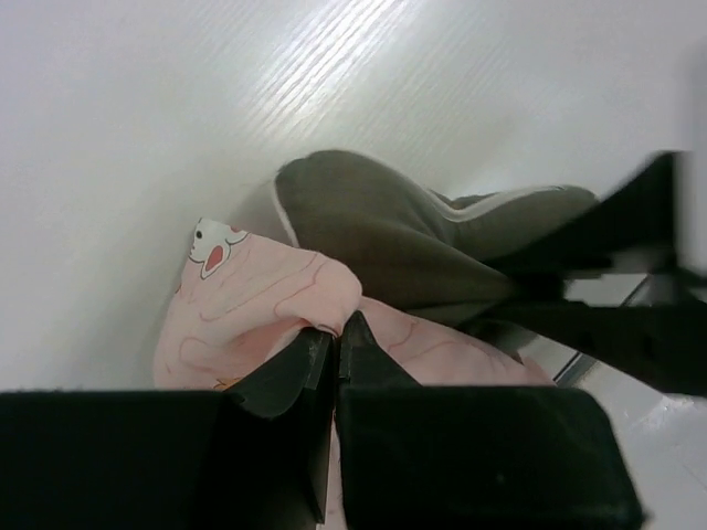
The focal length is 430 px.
depth of the pillowcase seen at column 249, row 309: 15.7 cm
point column 331, row 27 z distance from camera: 27.0 cm
camera-to-olive pillow seen at column 381, row 226 distance: 19.0 cm
camera depth of point column 559, row 274: 17.2 cm
